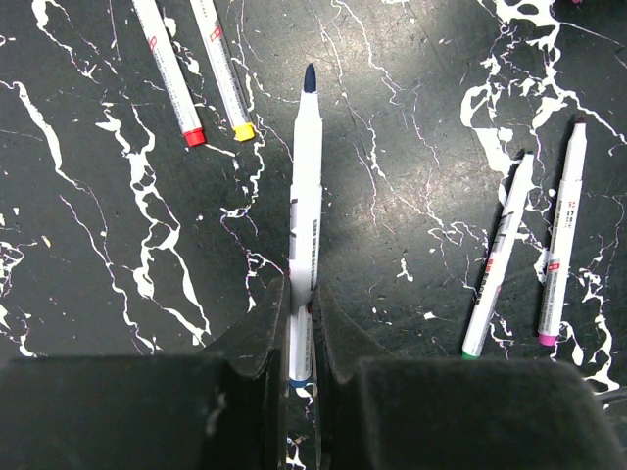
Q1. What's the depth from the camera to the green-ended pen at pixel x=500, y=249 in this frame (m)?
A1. approximately 0.21 m

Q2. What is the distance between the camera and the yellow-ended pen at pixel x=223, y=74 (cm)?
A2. approximately 19 cm

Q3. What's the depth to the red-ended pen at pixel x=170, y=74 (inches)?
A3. approximately 8 in

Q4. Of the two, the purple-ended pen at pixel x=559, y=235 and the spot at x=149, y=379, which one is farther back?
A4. the purple-ended pen at pixel x=559, y=235

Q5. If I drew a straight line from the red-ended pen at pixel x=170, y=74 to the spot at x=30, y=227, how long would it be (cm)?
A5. approximately 13 cm

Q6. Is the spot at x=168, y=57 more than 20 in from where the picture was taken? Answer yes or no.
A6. no

